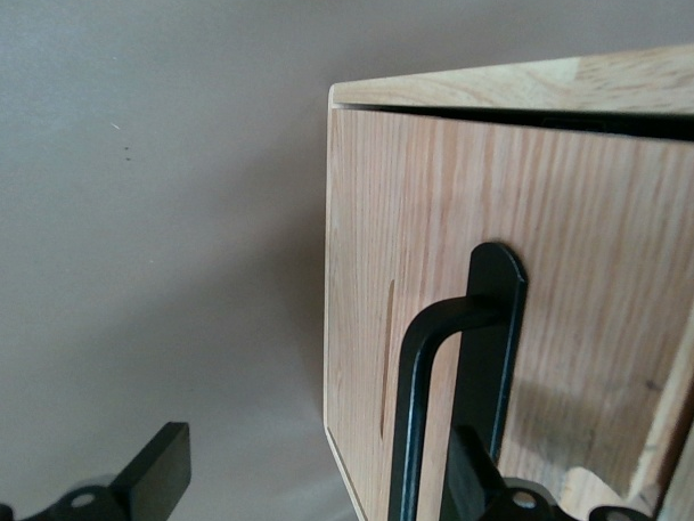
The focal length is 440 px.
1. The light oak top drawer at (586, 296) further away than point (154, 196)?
No.
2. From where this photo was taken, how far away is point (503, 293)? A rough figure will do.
About 14 cm.
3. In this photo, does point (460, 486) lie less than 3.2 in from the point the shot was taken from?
No.
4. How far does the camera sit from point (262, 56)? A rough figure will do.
About 33 cm.
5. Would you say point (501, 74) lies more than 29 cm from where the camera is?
No.
